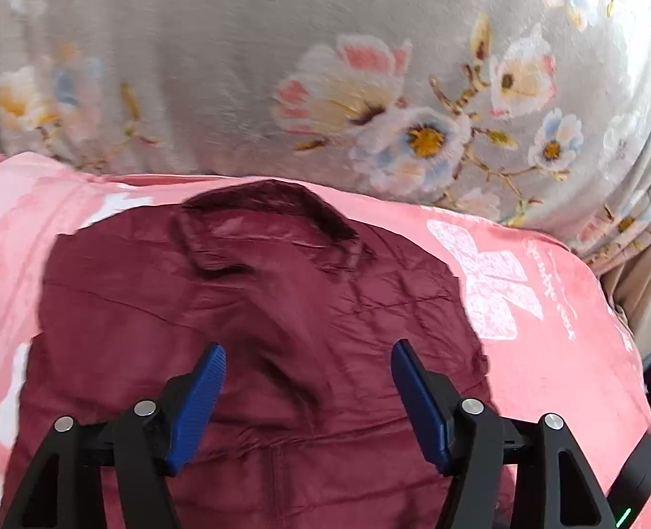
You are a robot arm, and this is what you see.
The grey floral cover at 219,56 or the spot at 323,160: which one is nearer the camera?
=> The grey floral cover at 219,56
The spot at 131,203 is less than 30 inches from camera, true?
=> Yep
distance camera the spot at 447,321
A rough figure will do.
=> 34 centimeters
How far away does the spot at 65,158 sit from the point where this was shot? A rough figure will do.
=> 38 centimeters
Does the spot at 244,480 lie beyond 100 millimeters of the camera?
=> Yep
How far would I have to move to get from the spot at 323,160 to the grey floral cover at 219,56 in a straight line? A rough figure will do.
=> 24 centimeters
